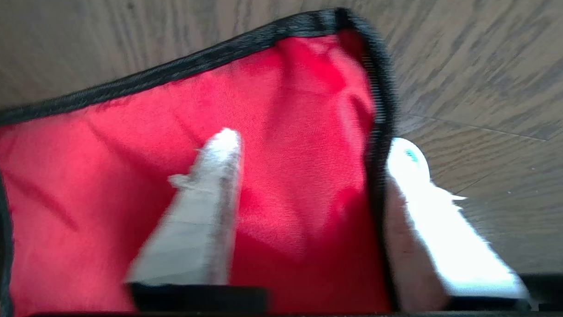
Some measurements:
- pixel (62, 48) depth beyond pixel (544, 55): 4.3 centimetres
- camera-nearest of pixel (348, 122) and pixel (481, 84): pixel (348, 122)
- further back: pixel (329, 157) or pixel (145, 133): pixel (145, 133)
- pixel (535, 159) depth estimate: 19.7 centimetres
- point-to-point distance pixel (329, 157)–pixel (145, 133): 10.9 centimetres
